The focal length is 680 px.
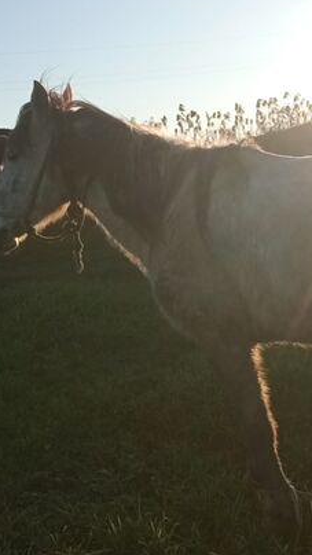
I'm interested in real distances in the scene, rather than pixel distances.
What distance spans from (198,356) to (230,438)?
82.4 inches

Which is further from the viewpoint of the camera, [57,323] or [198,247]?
[57,323]

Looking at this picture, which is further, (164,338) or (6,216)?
(164,338)

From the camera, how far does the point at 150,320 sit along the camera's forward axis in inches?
354

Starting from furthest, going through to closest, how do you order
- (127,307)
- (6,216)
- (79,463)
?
(127,307), (79,463), (6,216)

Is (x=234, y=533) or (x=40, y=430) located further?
(x=40, y=430)

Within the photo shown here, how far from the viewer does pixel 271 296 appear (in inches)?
141

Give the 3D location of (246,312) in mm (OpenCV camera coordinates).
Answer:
(499, 192, 3752)

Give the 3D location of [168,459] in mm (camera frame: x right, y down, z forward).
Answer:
(91, 1331, 4983)

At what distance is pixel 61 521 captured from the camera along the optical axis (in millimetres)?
4281

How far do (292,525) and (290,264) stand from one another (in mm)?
1445

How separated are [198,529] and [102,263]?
986 centimetres

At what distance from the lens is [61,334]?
8749 mm

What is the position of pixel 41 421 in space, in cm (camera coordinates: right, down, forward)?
(-100, 126, 599)

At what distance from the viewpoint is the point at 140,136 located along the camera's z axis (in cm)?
415

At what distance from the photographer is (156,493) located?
4509 millimetres

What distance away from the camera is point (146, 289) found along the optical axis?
35.9ft

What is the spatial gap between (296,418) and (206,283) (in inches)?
87.1

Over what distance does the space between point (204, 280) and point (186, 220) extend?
0.37m

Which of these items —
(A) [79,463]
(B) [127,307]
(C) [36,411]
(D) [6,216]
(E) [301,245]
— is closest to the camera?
(E) [301,245]

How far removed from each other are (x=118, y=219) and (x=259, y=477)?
68.7 inches

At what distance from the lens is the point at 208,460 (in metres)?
4.88

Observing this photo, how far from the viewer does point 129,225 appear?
4227mm
